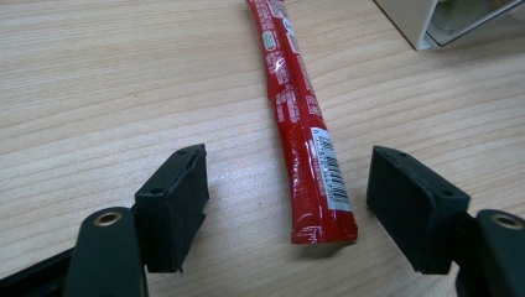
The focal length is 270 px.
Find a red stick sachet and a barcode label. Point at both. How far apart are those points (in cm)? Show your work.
Red stick sachet: at (323, 222), depth ≈ 9.2 cm
Barcode label: at (338, 201), depth ≈ 9.6 cm
Gap across the image ≈ 0.9 cm
Depth gap = 9.6 - 9.2 = 0.4 cm
Straight-line distance = sqrt(gap across the image^2 + depth gap^2) = sqrt(0.9^2 + 0.4^2) = 1.0 cm
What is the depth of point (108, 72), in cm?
14.0
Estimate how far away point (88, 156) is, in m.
0.12
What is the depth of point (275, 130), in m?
0.13
